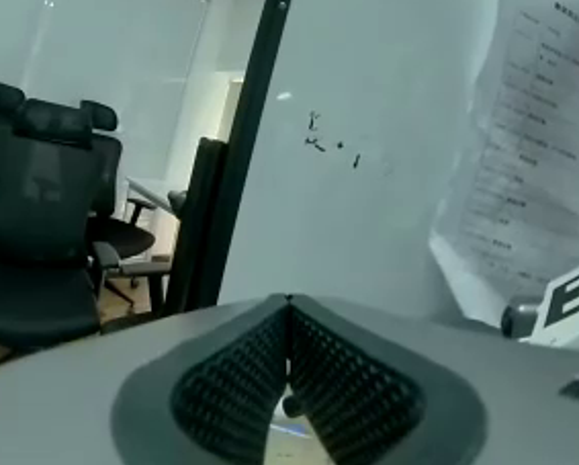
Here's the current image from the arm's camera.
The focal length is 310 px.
Operator: Depth order question: does the surface at (179,41) come after the surface at (37,162) going away from the camera? (yes/no)
Robot: yes
Operator: Camera-wise, the surface at (291,314) or the surface at (168,304), which is closer? Answer in a sentence.
Robot: The surface at (291,314) is closest.
Operator: Distance of the surface at (408,314) from camera < 30 centimeters? (yes/no)
Robot: yes
